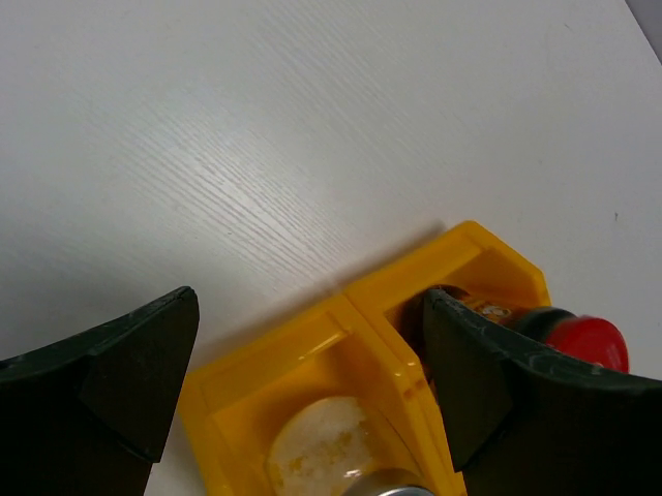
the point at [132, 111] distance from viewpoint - 23.8 cm
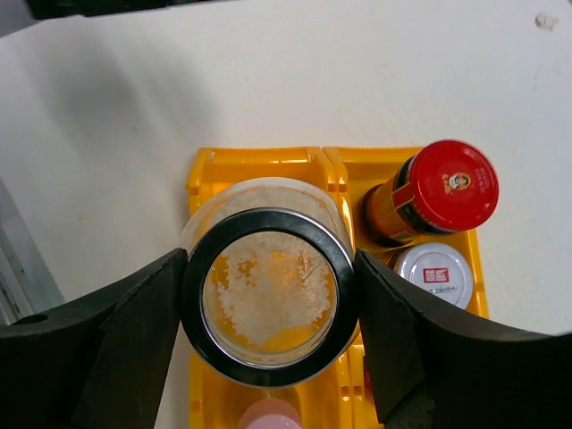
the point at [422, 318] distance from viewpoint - 7.7 cm
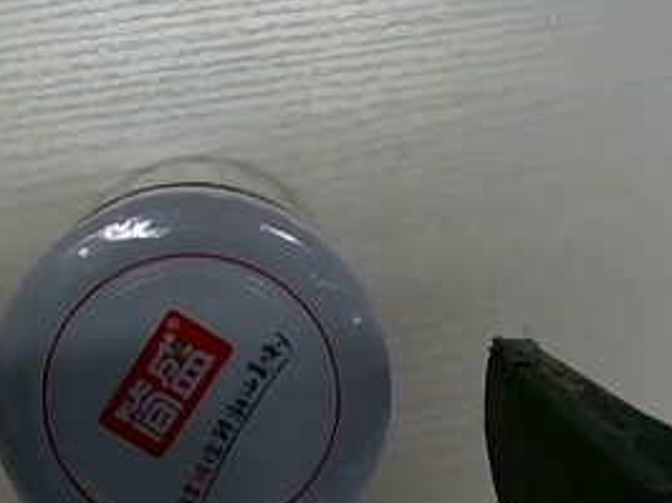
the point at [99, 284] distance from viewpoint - 14.2 cm
